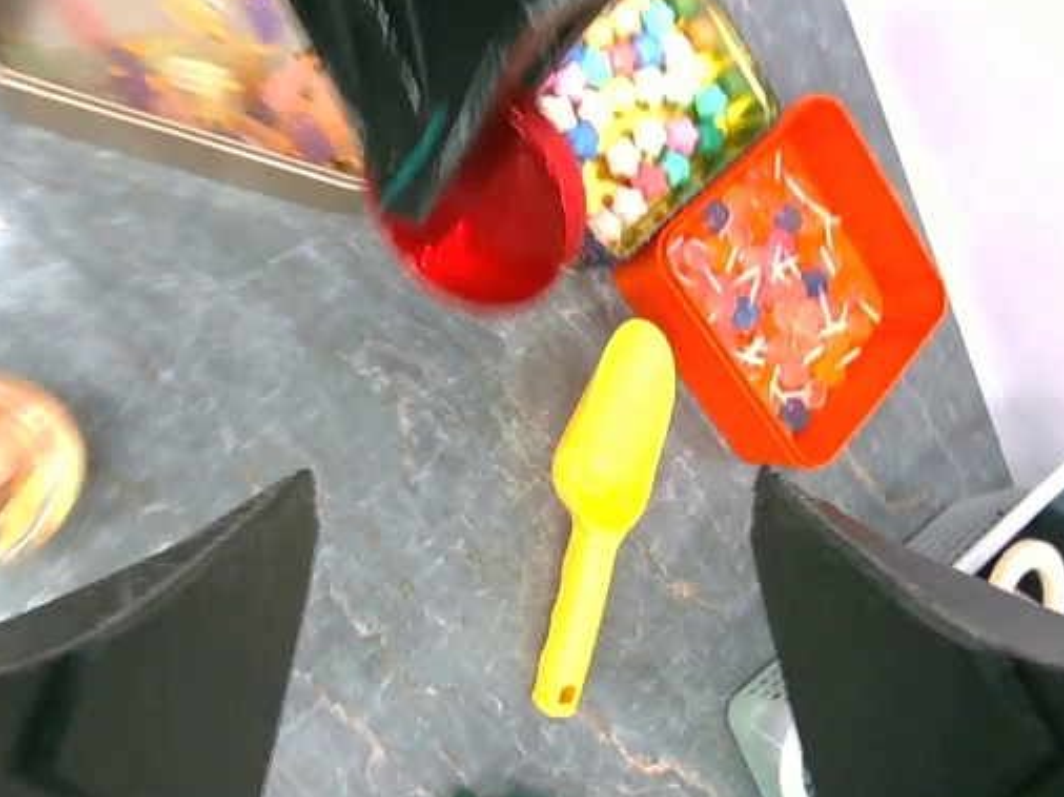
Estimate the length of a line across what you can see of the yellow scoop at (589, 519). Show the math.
Physical size: about 22.7 cm
Endpoints: (534, 704), (648, 323)
Size in pixels = sqrt((648 - 534)^2 + (704 - 323)^2) = 398 px
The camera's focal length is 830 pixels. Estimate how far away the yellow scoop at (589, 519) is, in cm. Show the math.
Depth = focal length * physical size / size in pixels = 830 * 22.7 / 398 = 47.3 cm
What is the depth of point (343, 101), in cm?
19.8
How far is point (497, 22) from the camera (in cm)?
16.1
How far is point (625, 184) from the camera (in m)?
0.512
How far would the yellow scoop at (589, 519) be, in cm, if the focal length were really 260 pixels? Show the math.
Depth = focal length * physical size / size in pixels = 260 * 22.7 / 398 = 14.8 cm
